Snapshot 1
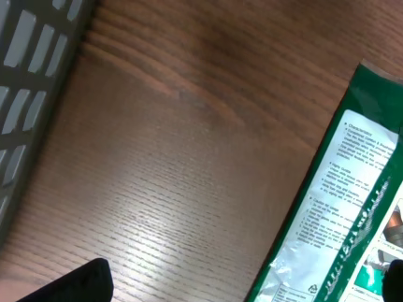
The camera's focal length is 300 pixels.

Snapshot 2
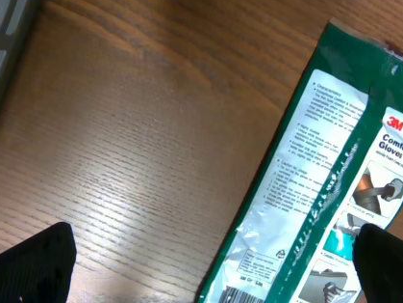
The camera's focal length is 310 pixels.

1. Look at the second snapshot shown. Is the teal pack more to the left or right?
Right
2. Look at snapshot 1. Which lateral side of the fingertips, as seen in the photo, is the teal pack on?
Right
